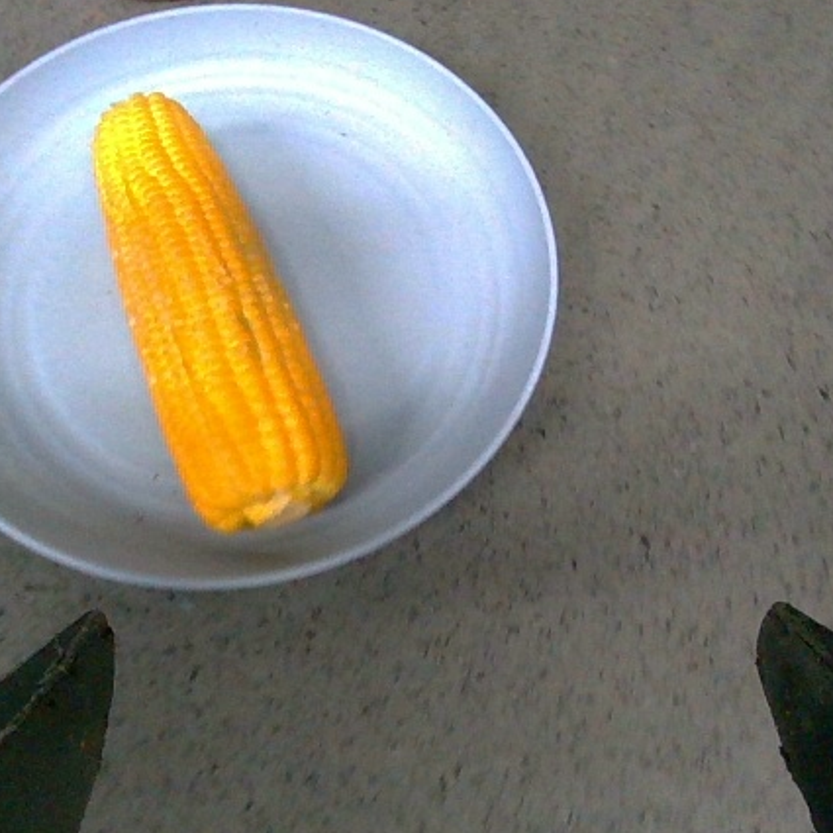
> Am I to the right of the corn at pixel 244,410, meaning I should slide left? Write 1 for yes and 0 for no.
1
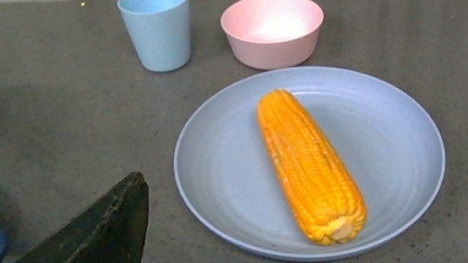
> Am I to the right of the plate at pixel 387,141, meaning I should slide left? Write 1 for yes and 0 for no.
0
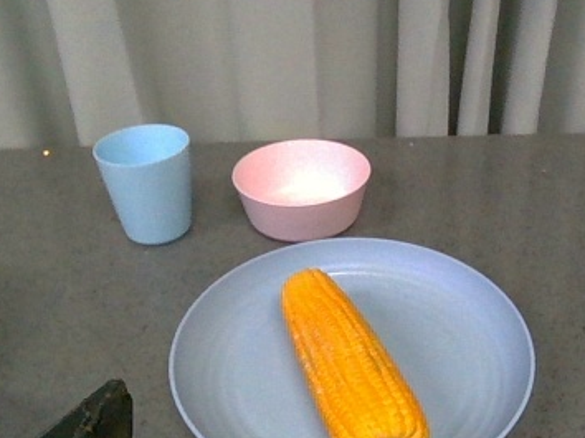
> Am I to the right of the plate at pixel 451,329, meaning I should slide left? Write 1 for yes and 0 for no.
0
